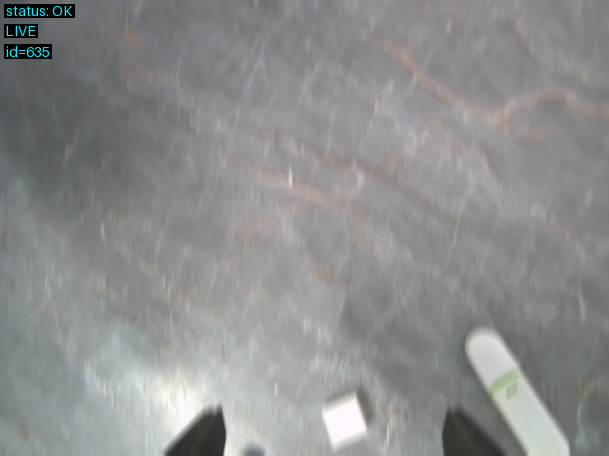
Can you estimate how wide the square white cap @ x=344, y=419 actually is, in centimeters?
approximately 1.9 cm
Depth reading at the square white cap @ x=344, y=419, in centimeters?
approximately 14.4 cm
